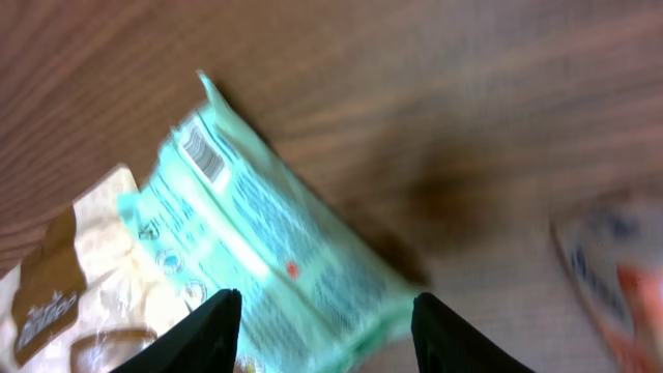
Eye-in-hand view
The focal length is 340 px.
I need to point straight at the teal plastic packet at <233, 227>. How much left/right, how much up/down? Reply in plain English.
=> 3.7 cm to the left and 0.1 cm up to line up with the teal plastic packet at <233, 227>.
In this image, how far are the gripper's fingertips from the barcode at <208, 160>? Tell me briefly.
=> About 7.6 cm from the barcode at <208, 160>.
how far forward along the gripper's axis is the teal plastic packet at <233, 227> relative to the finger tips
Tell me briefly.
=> Still 4.1 cm.
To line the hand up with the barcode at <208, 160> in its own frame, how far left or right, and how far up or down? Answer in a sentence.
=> To center the barcode at <208, 160> on the tool axis, the gripper moves 4.8 cm to the left and 2.5 cm up.
